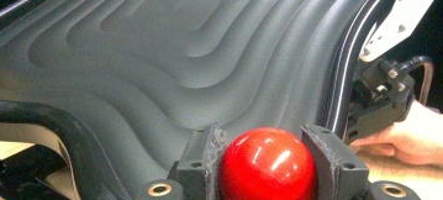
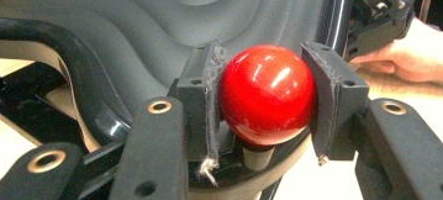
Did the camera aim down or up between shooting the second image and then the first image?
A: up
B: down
A
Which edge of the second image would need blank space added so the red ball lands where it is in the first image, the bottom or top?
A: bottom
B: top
B
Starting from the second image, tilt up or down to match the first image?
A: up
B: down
A
